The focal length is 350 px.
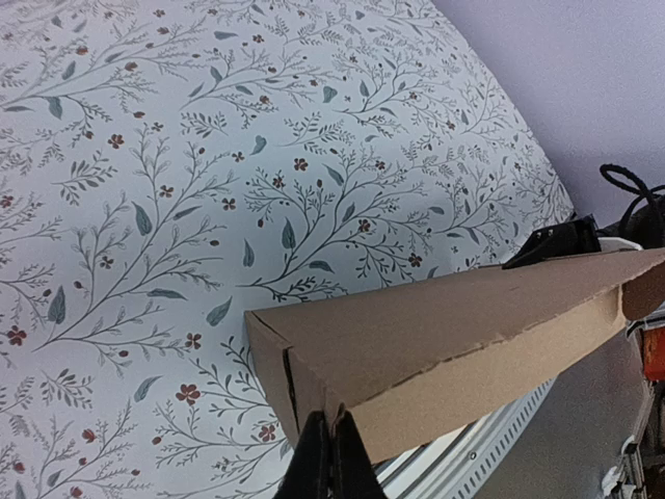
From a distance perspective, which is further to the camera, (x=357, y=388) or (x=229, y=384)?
(x=229, y=384)

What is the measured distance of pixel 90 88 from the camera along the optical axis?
0.989ft

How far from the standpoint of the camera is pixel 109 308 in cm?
25.8

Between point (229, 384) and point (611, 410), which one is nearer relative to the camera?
point (229, 384)

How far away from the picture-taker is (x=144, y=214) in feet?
0.964

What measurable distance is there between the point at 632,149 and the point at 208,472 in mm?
839

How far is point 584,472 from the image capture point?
430 millimetres

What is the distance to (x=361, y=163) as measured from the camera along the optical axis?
412 mm

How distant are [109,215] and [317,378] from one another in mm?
276

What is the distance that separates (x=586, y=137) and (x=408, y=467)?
0.691m

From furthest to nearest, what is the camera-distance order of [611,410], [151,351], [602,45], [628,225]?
[611,410]
[602,45]
[628,225]
[151,351]

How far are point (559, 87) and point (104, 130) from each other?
79.1cm

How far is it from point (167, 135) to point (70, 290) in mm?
179

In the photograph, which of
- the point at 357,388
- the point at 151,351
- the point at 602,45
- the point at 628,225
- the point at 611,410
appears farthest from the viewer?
the point at 611,410

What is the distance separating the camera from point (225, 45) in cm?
38.8

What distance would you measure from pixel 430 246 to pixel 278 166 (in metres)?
0.202

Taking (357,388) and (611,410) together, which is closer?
(357,388)

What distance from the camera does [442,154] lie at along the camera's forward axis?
48.0 cm

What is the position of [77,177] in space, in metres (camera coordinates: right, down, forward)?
(-0.239, -0.064, 0.275)

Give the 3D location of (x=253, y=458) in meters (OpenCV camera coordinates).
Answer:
(-0.066, 0.187, 0.266)

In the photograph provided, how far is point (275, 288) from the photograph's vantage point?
0.325 metres

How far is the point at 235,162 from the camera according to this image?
13.65 inches

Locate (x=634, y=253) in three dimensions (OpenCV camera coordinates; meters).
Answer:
(0.234, 0.007, 0.202)
